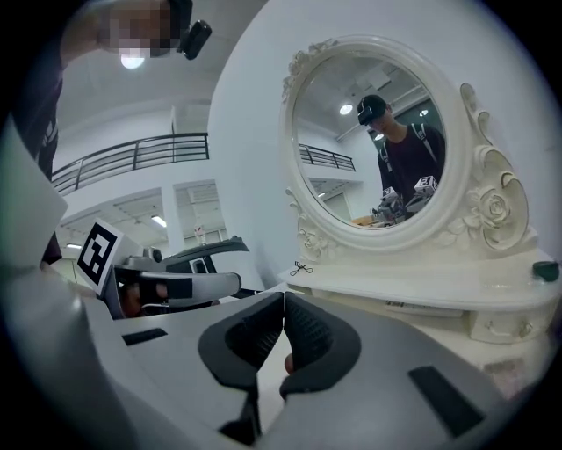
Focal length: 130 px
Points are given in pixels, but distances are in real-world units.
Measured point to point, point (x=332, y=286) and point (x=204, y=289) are 28.6 cm apart.
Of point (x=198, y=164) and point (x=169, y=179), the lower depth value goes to point (x=169, y=179).
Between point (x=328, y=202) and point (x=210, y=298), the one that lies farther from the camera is point (x=328, y=202).
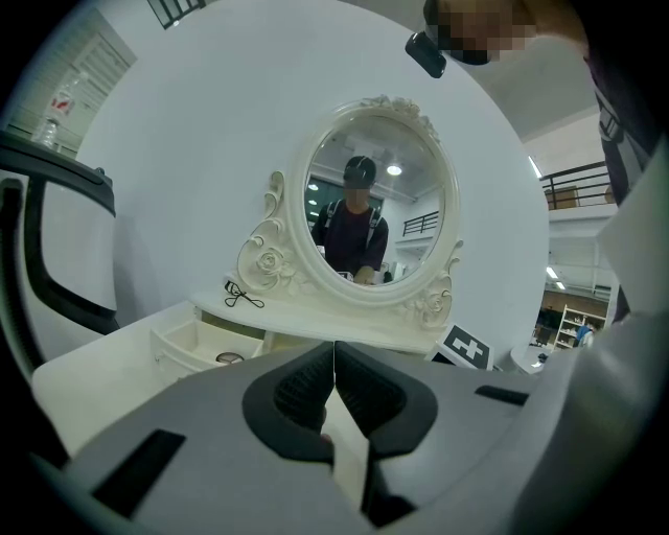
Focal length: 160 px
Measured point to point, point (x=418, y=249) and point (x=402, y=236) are 6.8 cm apart.
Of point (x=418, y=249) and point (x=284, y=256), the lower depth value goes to point (x=284, y=256).
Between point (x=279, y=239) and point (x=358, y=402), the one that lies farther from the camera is point (x=279, y=239).
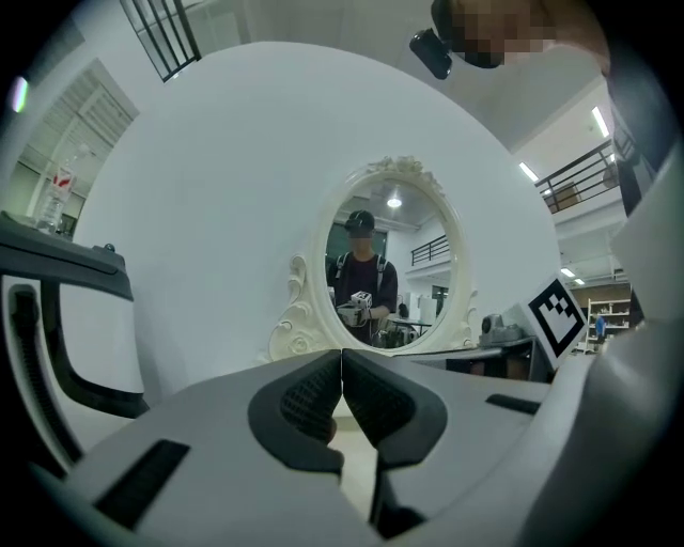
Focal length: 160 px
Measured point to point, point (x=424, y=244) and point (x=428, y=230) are 5.7 cm apart.
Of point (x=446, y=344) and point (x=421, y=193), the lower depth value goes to point (x=446, y=344).
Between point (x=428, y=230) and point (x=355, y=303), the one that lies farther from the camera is point (x=428, y=230).
